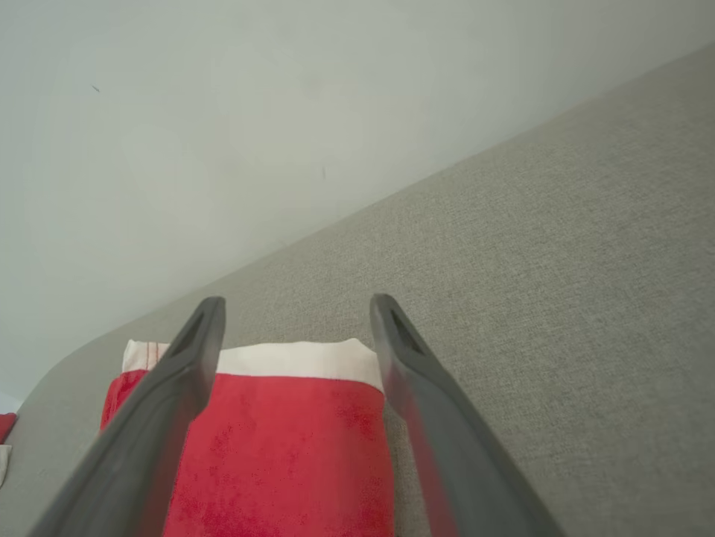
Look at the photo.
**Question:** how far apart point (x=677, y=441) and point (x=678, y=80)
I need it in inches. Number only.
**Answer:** 10.9

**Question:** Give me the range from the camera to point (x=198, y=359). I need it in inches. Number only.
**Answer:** 3.2

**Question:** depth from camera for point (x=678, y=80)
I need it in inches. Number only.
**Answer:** 11.3

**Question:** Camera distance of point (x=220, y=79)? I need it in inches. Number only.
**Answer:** 17.6

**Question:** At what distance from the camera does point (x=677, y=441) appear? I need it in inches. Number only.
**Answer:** 5.2

